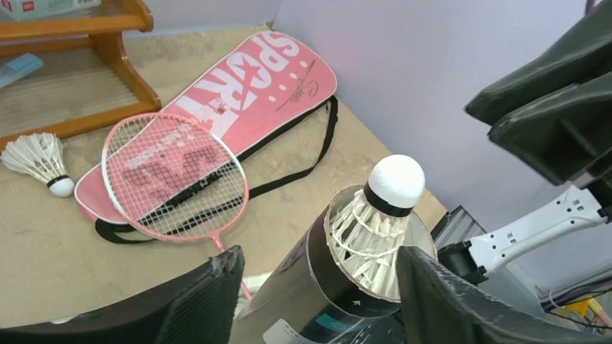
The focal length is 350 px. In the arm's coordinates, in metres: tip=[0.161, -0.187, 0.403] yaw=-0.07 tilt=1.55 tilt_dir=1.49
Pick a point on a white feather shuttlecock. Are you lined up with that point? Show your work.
White feather shuttlecock: at (368, 223)
Going straight down, the gripper lands: below the picture
Gap right in the picture ~ 0.020 m
Gap up in the picture ~ 0.021 m
Picture right, in the arm's axes = (cos(yaw), sin(yaw)) = (cos(-0.07), sin(-0.07)) = (0.998, -0.070)
Picture up, in the arm's axes = (-sin(yaw), cos(yaw)) = (0.070, 0.998)
Move = gap right * picture right + gap up * picture up = 0.020 * (0.998, -0.070) + 0.021 * (0.070, 0.998) = (0.021, 0.020) m
Target = tip + move = (0.161, -0.187) + (0.021, 0.020) = (0.182, -0.167) m
Distance to move = sqrt(0.021**2 + 0.020**2) = 0.029 m
Lined up (within 0.02 m)? 0.029 >= 0.02, so no
